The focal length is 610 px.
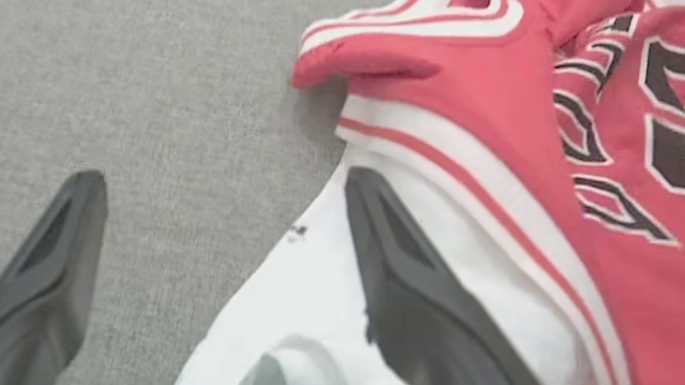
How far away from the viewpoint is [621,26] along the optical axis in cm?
28.6

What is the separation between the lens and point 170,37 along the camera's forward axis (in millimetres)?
244

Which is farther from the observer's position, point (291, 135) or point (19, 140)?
point (291, 135)

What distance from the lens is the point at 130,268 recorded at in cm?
17.4

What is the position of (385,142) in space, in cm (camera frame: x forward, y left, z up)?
(18.5, -1.2, 1.5)

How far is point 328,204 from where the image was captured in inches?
7.94

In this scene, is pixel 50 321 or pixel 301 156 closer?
pixel 50 321

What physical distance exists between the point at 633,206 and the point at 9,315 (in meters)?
0.231

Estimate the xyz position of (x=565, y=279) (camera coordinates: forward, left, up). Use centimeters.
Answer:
(15.8, -5.2, -2.0)

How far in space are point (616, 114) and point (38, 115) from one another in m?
0.231

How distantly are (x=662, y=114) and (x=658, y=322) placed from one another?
105 mm

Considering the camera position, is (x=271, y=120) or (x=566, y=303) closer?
(x=566, y=303)

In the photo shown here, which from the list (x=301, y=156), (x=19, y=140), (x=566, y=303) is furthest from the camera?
(x=301, y=156)

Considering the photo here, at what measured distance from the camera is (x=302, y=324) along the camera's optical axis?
0.163m

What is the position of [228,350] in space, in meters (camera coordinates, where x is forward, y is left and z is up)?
(0.161, 0.030, -0.042)

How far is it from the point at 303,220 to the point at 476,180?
58 mm

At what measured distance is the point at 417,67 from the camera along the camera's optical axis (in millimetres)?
200

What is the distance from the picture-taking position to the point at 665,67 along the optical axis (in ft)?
0.958

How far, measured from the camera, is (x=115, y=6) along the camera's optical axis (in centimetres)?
24.9

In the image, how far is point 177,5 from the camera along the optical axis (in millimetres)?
261

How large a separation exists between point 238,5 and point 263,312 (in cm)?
16.1

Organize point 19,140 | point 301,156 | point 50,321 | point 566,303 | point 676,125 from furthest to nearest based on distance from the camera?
point 676,125, point 301,156, point 19,140, point 566,303, point 50,321

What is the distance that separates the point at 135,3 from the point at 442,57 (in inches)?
5.50
